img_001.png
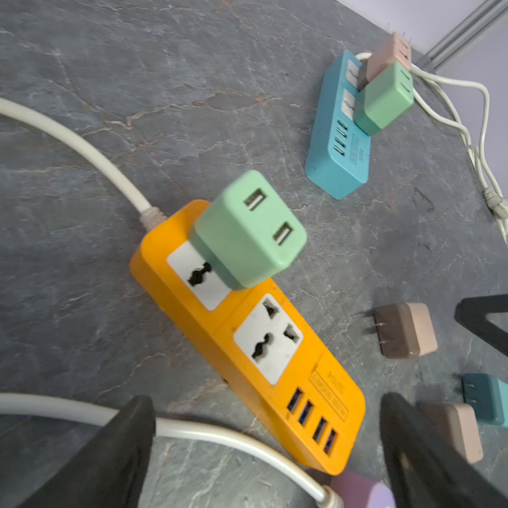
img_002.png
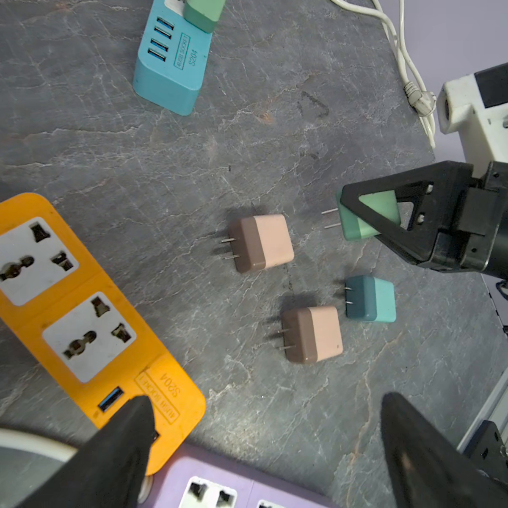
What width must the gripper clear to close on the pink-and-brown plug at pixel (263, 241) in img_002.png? That'd be about 49 millimeters.
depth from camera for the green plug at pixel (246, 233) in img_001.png About 117 millimeters.
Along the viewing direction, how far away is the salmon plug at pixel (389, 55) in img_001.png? 265 millimeters.
